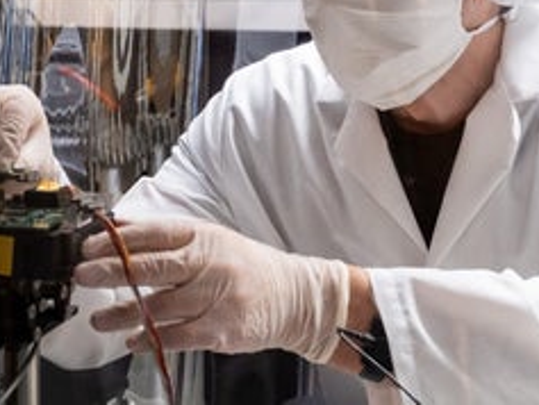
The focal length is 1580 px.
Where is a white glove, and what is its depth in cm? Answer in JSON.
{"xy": [219, 290], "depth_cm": 119.7}
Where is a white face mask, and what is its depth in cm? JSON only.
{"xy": [387, 30], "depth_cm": 132.7}
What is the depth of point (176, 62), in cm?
134.6
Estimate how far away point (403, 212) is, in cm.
137.3
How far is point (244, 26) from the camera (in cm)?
136.3
